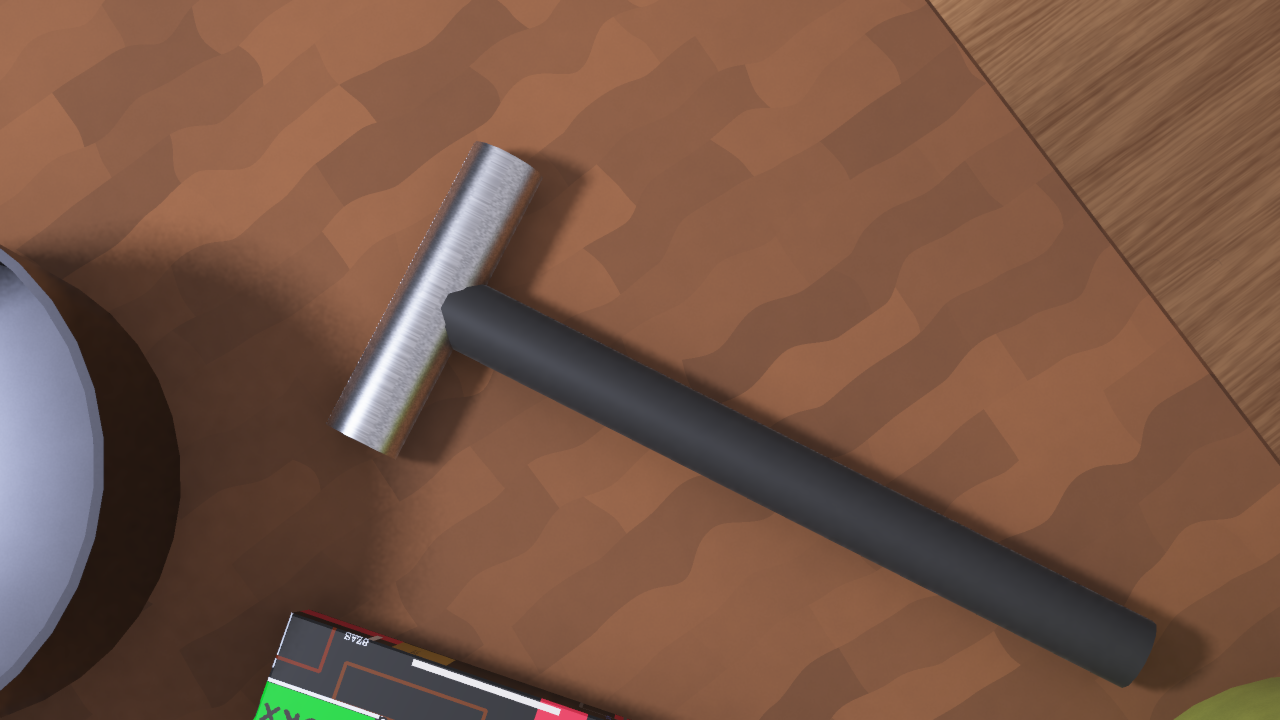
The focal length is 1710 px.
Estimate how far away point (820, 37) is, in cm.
61.5
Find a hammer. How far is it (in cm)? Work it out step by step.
Location: (691, 429)
Edges: (401, 280), (1140, 670)
Size in the image = √((1140 - 401)² + (670 - 280)²) = 836 px
Real size ≈ 27.9 cm
Distance = focal length · real size / size in the image = 1710 · 27.9 / 836 = 57.1 cm
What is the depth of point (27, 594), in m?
0.588
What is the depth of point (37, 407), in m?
0.595
